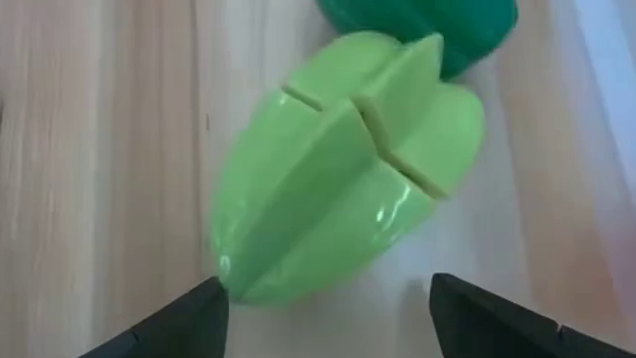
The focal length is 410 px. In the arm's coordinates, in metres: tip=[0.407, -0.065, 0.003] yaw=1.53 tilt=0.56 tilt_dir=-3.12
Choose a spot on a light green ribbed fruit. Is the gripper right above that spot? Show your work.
Light green ribbed fruit: at (347, 166)
Going straight down, the gripper lands at: (332, 288)
Gap right in the image ≈ 0.003 m
Gap up in the image ≈ 0.025 m
Image right, in the arm's axes = (cos(yaw), sin(yaw)) = (cos(1.53), sin(1.53)) = (0.041, 0.999)
Image up, in the arm's axes = (-sin(yaw), cos(yaw)) = (-0.999, 0.041)
Move = gap right × image right + gap up × image up = 0.003 × (0.041, 0.999) + 0.025 × (-0.999, 0.041) = (-0.025, 0.004) m
Goal = tip + move = (0.407, -0.065) + (-0.025, 0.004) = (0.382, -0.061) m
Distance to move = √((-0.025)² + 0.004²) = 0.025 m
Lined up (within 0.02 m)? 0.025 ≥ 0.02, so no
